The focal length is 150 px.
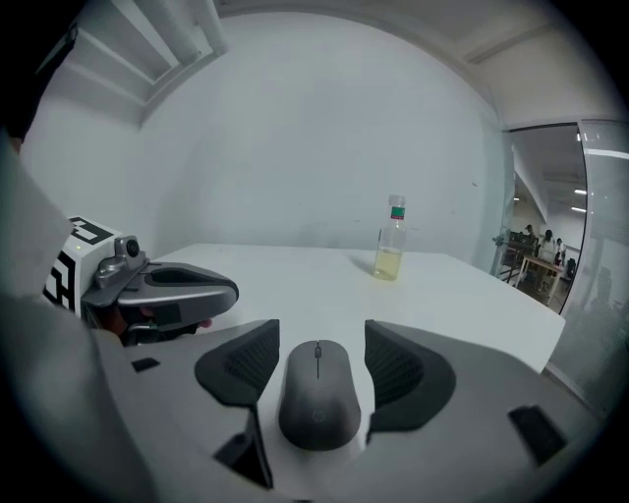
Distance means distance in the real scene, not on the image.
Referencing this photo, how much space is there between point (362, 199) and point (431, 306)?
0.568 metres

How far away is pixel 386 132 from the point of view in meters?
0.601

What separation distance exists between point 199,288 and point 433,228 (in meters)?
1.078

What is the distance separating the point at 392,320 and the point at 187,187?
3.049ft

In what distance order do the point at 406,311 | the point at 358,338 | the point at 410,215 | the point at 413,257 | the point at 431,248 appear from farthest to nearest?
the point at 431,248 → the point at 410,215 → the point at 413,257 → the point at 406,311 → the point at 358,338

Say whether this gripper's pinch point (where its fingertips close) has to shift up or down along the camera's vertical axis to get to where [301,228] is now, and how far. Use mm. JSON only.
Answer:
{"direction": "up", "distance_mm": 151}

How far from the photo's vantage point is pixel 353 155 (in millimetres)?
622

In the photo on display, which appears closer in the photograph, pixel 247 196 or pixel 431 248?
pixel 247 196

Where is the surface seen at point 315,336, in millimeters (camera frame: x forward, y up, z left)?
(182, -117, 1)

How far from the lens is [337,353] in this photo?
0.133 m

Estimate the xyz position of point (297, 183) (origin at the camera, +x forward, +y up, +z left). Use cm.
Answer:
(63.0, 29.6, 8.8)

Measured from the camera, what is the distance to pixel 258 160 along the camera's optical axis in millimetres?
578

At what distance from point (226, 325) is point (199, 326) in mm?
51

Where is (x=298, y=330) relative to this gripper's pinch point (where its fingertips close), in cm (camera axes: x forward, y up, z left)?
(8.5, -6.1, 1.9)

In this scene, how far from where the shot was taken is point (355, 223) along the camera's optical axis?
713mm

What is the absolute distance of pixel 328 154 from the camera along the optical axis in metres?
0.609

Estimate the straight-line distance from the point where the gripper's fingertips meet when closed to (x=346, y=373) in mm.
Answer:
70

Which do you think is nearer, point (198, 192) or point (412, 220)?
point (198, 192)

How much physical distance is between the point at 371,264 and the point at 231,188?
0.666 metres

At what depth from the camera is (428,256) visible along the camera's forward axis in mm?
537

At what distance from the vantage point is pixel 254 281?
12.15 inches

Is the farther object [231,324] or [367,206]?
[367,206]

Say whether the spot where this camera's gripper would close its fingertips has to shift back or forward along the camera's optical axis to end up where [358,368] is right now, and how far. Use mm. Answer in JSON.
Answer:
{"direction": "forward", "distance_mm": 30}

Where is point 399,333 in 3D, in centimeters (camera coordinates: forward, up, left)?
(6.9, -4.6, -4.5)

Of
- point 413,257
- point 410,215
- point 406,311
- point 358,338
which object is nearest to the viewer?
point 358,338

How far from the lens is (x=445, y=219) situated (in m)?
0.774

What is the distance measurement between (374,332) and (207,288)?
0.135 meters
